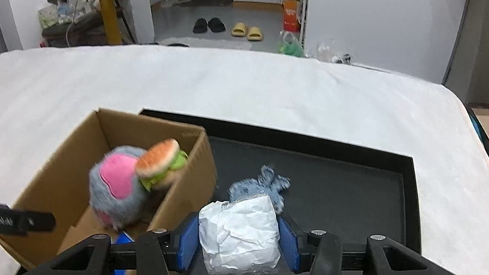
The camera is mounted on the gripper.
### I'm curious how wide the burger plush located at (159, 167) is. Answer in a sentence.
In reality, the burger plush located at (159, 167) is 49 mm wide.

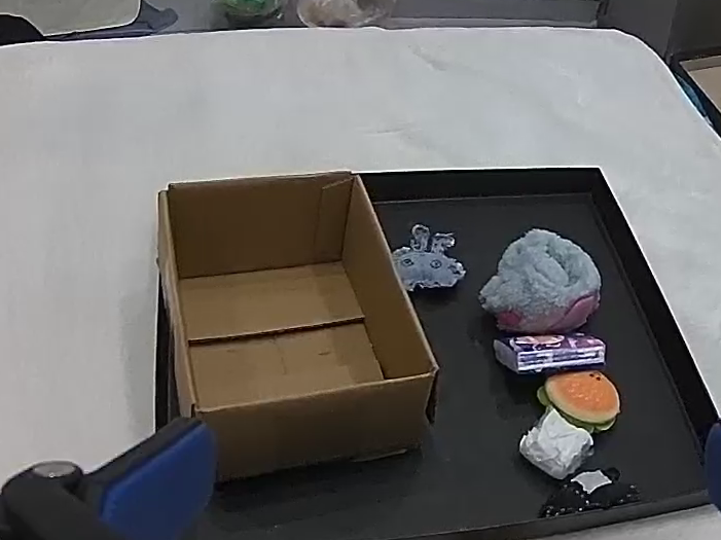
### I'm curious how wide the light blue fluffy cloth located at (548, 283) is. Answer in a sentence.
In reality, the light blue fluffy cloth located at (548, 283) is 83 mm wide.

